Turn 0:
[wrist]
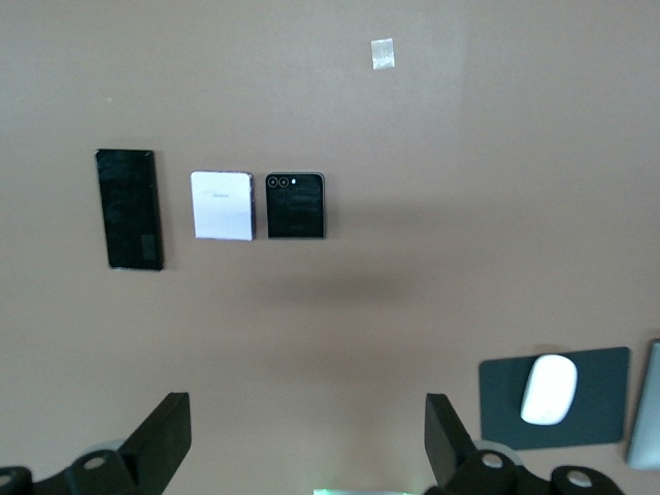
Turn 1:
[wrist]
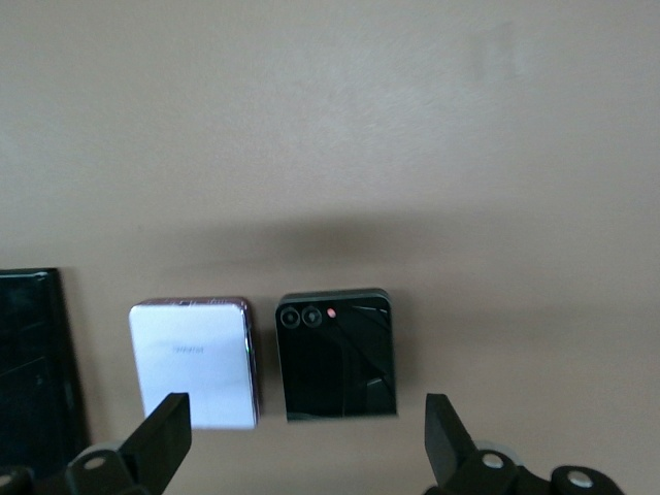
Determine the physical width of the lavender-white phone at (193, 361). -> About 76 mm across.
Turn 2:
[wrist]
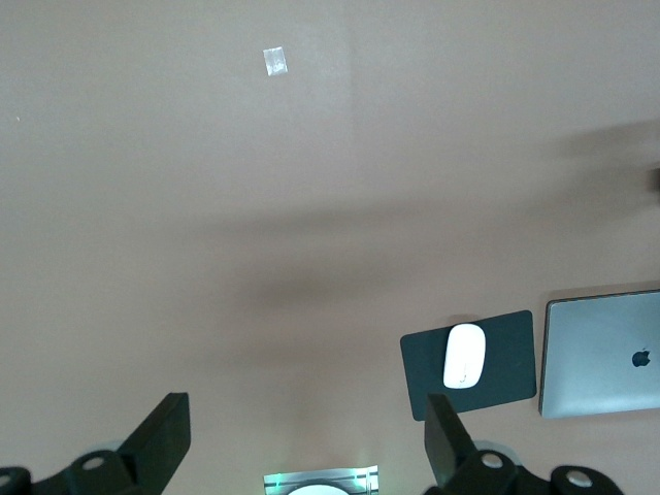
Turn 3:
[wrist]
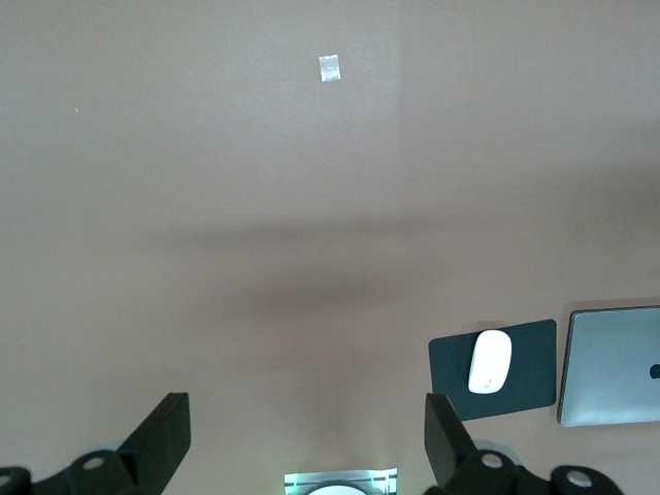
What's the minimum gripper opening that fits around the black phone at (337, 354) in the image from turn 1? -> My estimate is 69 mm.
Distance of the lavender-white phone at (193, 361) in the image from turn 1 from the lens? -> About 250 mm from the camera.
